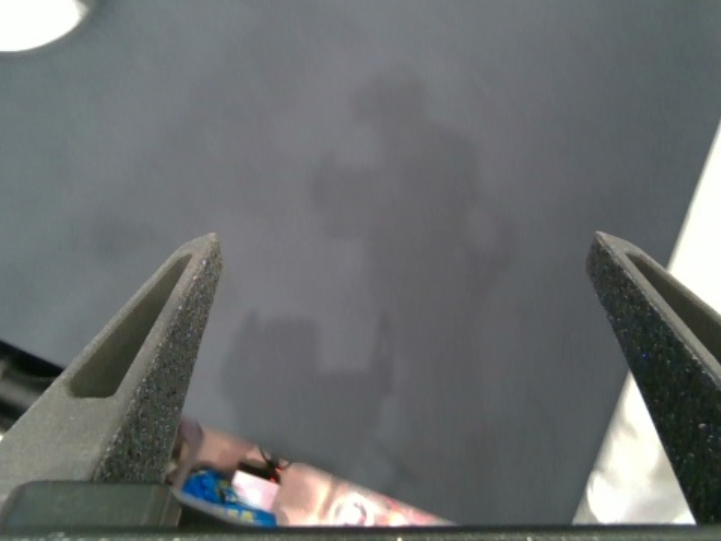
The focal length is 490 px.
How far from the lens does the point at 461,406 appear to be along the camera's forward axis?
399mm

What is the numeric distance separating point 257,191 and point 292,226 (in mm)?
38

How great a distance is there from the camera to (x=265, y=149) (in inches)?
14.99

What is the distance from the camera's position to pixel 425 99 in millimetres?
403

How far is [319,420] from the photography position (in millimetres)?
380

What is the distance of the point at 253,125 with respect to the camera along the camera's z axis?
0.380 m

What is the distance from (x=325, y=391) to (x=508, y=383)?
153 mm

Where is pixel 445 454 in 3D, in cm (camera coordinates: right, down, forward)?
(6.9, 15.0, 39.5)

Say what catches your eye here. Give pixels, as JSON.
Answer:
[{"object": "disc", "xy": [17, 23]}]

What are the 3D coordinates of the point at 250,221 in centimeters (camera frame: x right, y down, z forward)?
(-8.5, -3.8, 37.7)

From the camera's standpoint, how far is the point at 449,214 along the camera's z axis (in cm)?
40.3

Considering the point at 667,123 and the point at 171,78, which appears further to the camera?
the point at 667,123

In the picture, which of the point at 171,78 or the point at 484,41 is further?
the point at 484,41

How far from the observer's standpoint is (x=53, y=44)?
0.359m

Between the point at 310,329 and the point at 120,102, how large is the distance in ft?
0.733

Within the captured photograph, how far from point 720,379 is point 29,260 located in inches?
15.93

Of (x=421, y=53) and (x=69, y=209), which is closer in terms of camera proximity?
(x=69, y=209)

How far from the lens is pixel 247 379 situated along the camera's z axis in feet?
1.222
